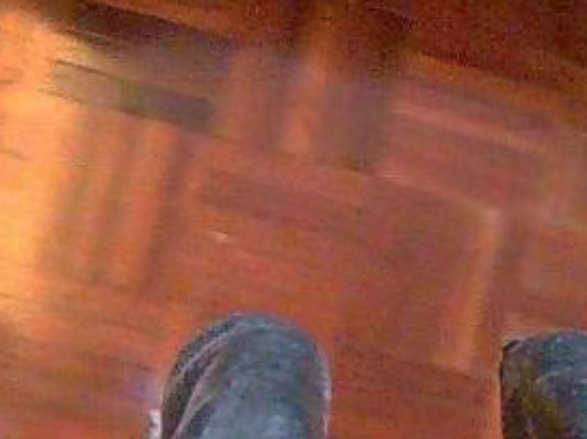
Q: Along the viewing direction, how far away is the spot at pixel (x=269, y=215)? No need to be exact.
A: 68 cm
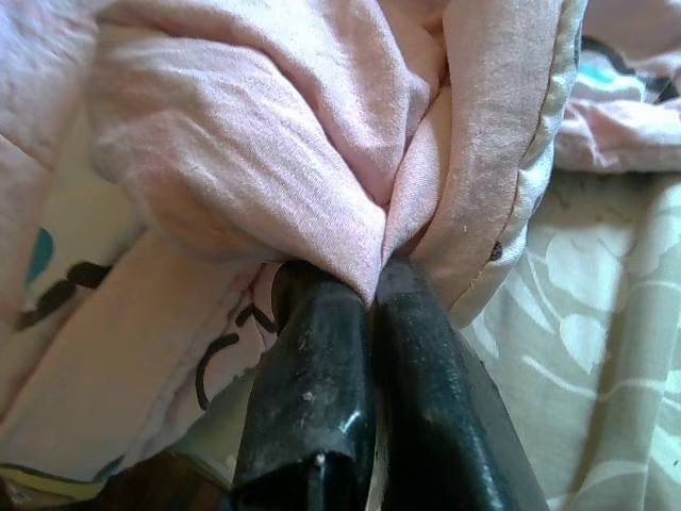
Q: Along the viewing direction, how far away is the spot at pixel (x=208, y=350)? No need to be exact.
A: 18 cm
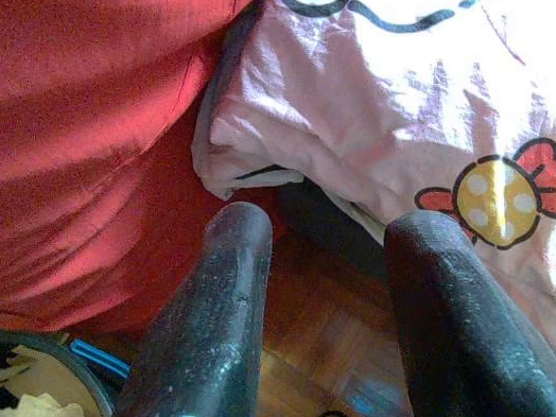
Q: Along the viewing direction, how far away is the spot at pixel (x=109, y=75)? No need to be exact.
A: 25 cm
